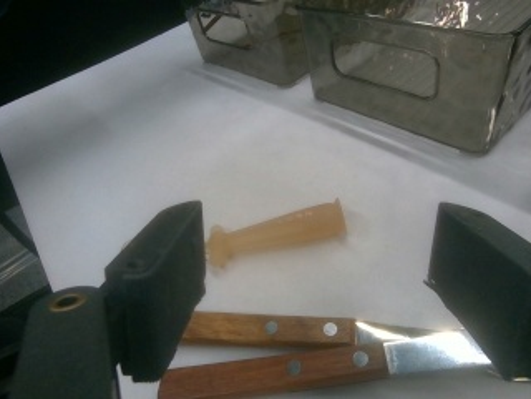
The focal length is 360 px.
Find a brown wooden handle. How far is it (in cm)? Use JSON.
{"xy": [233, 328], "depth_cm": 16.5}
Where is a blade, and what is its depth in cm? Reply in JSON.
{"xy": [442, 351], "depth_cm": 13.8}
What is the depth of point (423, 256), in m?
0.18
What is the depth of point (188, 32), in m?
0.50
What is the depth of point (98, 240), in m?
0.24
